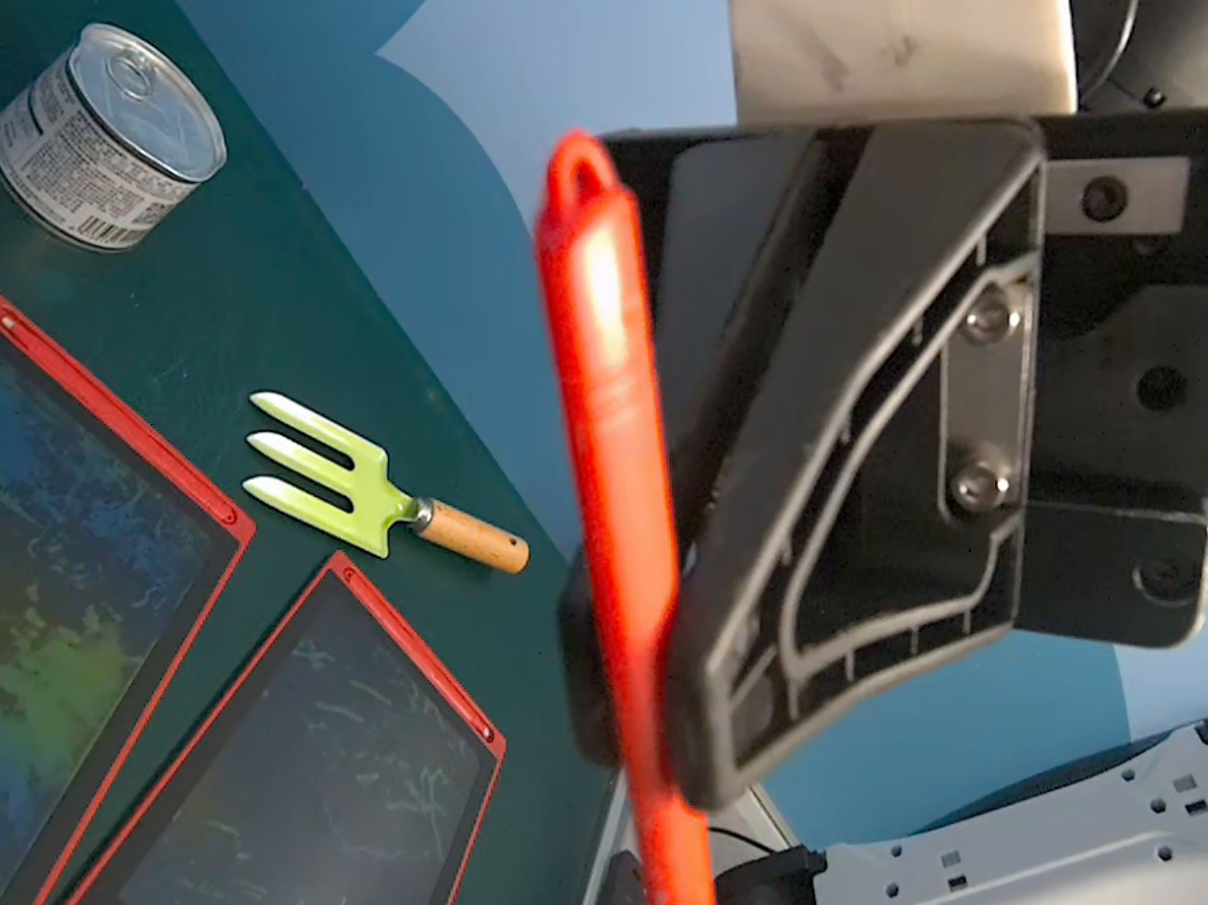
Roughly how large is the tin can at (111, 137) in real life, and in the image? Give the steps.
Actual span ≈ 8.9 cm
Edge pixels: (32, 215), (180, 72)
Span in the image = √((180 − 32)² + (215 − 72)²) = 206 px
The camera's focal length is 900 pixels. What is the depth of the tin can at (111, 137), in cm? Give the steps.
Depth = focal length × actual span / span in the image = 900 × 8.9 / 206 = 38.9 cm
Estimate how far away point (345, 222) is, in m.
0.629
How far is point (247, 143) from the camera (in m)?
0.564
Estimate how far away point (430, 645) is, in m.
0.497
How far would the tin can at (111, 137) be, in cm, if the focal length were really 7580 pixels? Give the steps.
Depth = focal length × actual span / span in the image = 7580 × 8.9 / 206 = 327.5 cm
